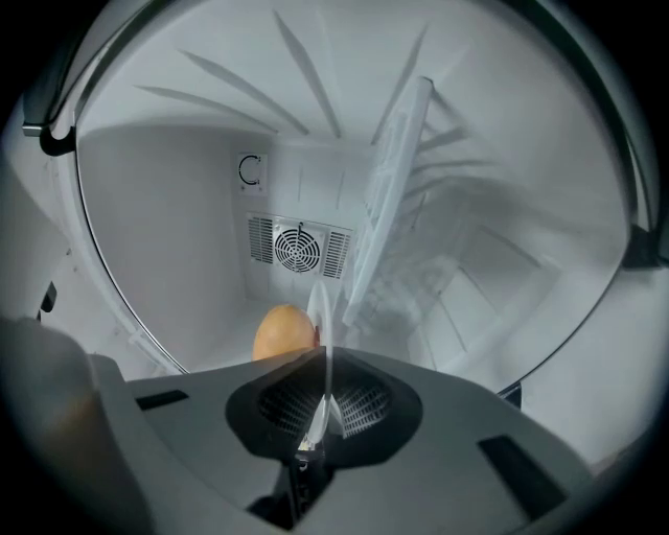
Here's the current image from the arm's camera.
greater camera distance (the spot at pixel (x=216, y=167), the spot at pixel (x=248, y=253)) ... The spot at pixel (x=248, y=253)
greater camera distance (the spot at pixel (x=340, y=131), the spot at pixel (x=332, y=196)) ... The spot at pixel (x=332, y=196)
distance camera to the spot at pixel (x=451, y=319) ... 195 mm
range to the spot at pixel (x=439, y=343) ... 204 mm
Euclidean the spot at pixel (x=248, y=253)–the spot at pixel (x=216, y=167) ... 161 mm
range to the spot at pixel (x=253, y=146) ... 183 mm
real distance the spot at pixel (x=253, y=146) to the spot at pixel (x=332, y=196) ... 143 mm
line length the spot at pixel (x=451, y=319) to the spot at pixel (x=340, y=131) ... 279 mm
